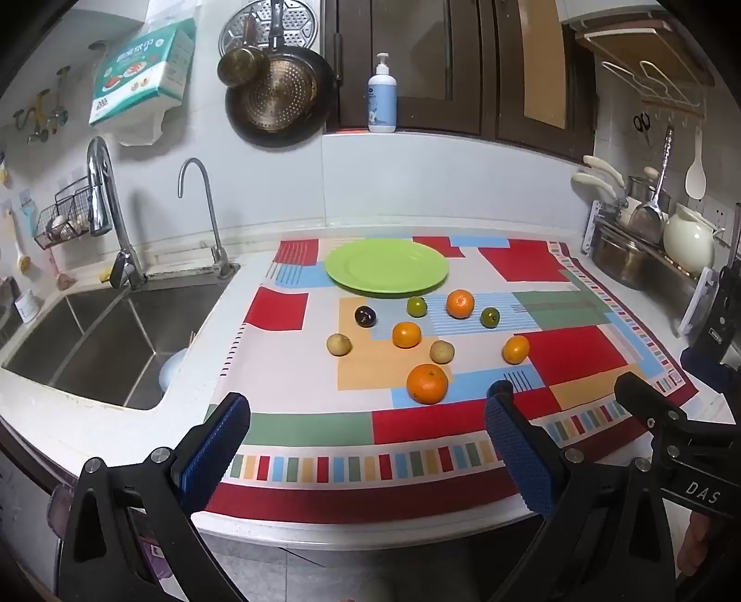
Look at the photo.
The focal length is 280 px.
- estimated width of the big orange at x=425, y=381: 4.0 centimetres
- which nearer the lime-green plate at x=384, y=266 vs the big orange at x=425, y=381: the big orange
